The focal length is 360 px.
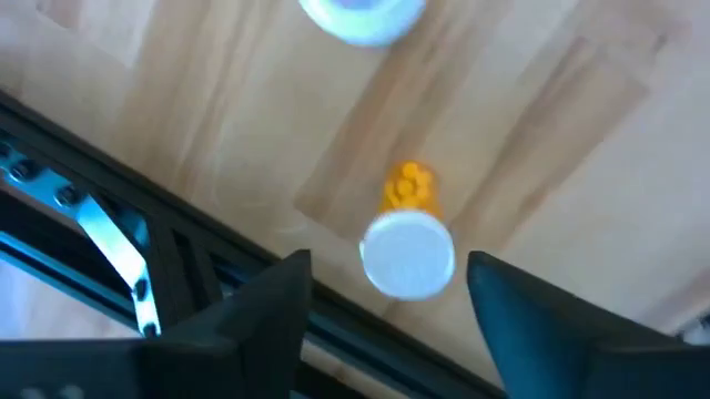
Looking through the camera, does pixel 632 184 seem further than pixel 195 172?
No

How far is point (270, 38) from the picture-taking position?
157 millimetres

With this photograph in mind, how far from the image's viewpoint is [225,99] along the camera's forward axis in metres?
0.172

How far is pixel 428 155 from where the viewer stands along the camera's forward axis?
0.170m

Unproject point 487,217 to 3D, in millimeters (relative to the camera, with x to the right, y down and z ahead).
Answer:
(64, 7, 178)

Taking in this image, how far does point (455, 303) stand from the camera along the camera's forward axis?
0.663 feet

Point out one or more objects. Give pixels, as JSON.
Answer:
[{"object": "white cap", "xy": [408, 255]}]

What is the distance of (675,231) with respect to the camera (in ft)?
0.552

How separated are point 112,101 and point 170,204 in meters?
0.060

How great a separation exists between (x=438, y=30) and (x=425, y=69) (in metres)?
0.016

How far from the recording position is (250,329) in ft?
0.202

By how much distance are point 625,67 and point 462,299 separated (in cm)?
13.3

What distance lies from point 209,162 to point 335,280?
0.310ft

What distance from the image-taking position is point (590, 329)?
60mm

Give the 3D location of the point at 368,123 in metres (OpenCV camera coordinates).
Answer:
(0.005, -0.037, 0.167)

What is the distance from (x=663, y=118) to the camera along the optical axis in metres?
0.149

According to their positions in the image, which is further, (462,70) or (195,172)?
(195,172)

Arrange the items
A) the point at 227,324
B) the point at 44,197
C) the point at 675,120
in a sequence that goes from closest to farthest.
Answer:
the point at 227,324, the point at 675,120, the point at 44,197
